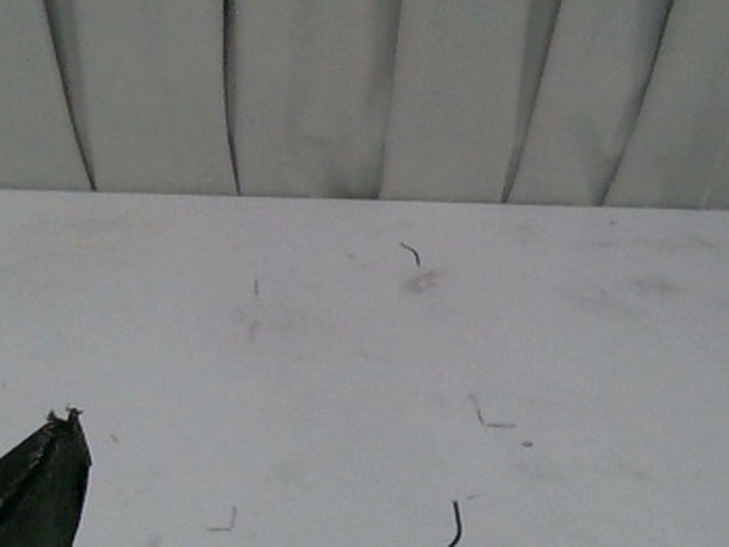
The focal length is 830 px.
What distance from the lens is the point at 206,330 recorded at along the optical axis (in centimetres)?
54.4

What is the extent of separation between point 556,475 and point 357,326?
16.8cm

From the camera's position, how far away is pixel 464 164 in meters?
0.684

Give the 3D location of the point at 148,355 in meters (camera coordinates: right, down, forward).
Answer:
(-0.137, 0.051, 0.518)

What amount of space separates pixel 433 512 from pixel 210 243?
0.298 metres

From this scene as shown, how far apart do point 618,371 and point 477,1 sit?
0.903 ft

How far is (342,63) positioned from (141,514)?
36.3cm

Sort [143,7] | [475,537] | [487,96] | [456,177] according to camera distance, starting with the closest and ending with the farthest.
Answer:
[475,537] < [143,7] < [487,96] < [456,177]

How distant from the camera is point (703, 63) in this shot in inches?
24.38

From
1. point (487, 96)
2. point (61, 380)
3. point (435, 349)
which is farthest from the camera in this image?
point (487, 96)

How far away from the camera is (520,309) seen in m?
0.583

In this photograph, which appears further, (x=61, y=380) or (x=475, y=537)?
(x=61, y=380)

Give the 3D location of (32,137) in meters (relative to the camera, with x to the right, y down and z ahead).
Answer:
(-0.268, -0.109, 0.651)

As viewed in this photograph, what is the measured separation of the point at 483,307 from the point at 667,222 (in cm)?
22.3

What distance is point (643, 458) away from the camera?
1.535 feet

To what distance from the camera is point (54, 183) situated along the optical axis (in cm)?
68.4

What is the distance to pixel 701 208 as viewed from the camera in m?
0.723

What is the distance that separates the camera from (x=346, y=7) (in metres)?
0.593

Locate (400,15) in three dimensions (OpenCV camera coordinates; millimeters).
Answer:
(26, -187, 593)

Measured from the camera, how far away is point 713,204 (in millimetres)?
720

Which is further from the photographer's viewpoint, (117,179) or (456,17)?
(117,179)

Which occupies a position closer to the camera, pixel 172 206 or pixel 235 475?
pixel 235 475

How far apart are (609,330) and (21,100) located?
471 millimetres
